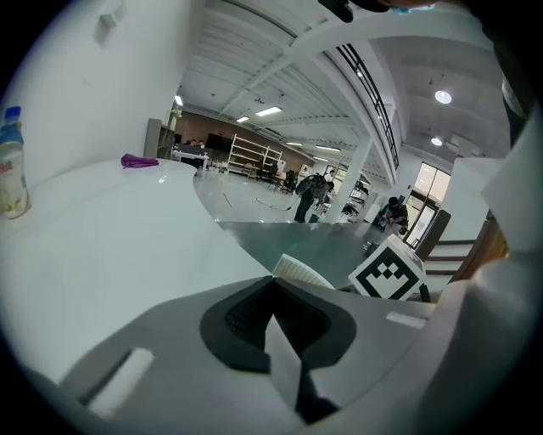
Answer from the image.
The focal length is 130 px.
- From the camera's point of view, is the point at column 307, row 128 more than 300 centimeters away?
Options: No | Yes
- Yes
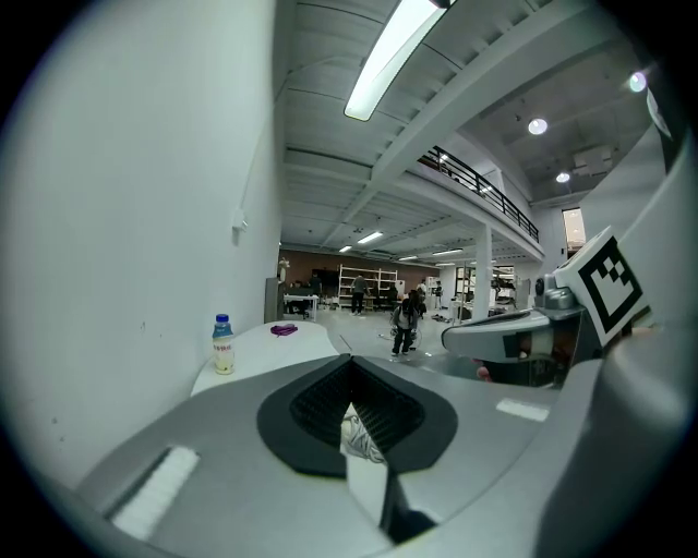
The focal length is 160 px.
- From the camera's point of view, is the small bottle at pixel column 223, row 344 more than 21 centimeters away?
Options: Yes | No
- Yes
